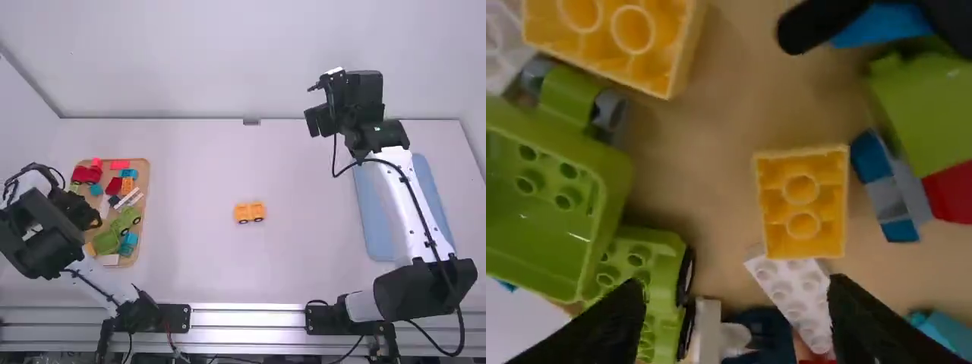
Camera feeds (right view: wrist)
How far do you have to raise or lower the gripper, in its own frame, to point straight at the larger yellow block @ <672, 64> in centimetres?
6.6 centimetres up

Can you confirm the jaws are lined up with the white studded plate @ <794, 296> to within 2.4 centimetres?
no

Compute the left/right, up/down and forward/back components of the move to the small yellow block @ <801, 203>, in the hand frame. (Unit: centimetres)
2.5 centimetres to the right, 1.5 centimetres up and 3.1 centimetres forward

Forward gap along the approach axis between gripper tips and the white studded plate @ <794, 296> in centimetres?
4.5 centimetres

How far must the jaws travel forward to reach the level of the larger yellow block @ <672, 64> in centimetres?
3.6 centimetres

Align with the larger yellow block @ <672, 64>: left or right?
left

